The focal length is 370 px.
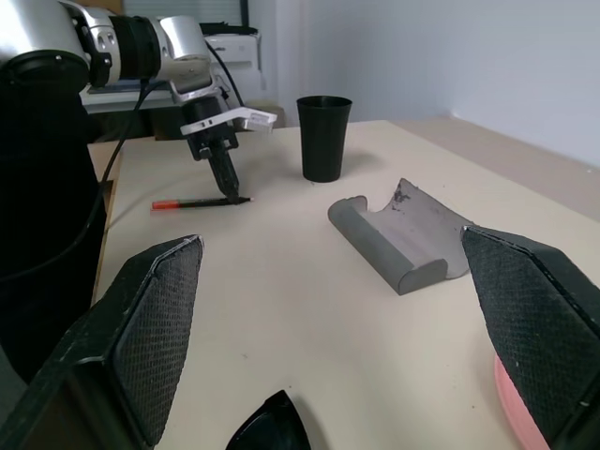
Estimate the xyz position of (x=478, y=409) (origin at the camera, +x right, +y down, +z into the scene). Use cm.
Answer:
(12.2, 12.4, 24.3)

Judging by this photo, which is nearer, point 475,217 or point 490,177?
point 475,217

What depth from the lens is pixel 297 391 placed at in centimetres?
25.7

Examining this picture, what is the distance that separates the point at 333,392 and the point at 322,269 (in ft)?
0.46

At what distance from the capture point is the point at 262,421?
0.726 feet

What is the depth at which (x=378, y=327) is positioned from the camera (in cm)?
30.8

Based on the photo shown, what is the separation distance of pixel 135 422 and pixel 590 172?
755mm

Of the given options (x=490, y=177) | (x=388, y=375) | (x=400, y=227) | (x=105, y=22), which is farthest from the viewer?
(x=490, y=177)

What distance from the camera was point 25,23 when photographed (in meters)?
0.29

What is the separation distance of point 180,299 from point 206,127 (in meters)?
0.40

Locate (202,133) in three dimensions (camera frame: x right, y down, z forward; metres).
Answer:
(-0.114, -0.112, 0.457)

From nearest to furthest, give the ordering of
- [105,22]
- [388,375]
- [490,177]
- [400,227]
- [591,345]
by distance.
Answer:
[591,345] → [388,375] → [105,22] → [400,227] → [490,177]

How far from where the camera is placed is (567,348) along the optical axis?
0.205ft

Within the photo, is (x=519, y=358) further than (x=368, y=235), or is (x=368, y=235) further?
(x=368, y=235)

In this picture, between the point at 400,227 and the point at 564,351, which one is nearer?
the point at 564,351

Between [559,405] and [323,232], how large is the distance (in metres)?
0.38

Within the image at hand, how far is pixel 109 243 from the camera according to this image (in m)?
0.43

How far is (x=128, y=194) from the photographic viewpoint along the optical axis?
0.54 meters

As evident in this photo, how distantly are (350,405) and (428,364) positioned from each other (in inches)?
2.82

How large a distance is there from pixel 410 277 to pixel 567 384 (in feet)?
0.94

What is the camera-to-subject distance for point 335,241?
42.3 cm

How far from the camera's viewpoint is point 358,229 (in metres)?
0.41

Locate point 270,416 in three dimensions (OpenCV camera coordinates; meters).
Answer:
(-0.015, 0.116, 0.221)
